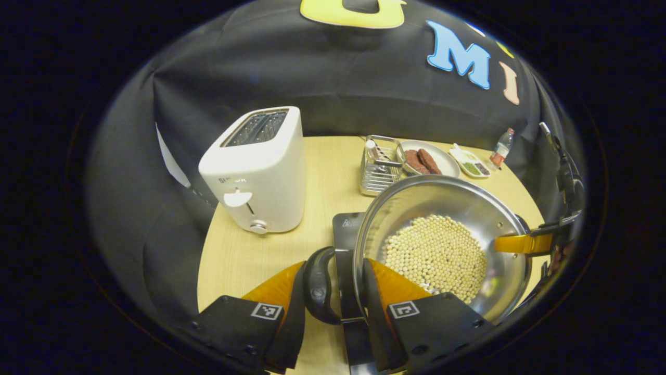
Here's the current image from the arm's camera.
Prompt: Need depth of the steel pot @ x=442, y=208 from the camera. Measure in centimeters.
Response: Looks like 23.7 centimeters.

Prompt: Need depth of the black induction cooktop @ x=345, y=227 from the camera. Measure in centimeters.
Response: Looks like 24.8 centimeters.

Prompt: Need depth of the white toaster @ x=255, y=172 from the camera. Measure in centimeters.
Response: Looks like 17.7 centimeters.

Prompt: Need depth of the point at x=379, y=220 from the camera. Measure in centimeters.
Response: Looks like 19.1 centimeters.

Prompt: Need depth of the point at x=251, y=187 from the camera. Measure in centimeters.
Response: Looks like 19.1 centimeters.

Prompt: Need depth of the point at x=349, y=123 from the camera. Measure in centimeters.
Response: Looks like 50.3 centimeters.

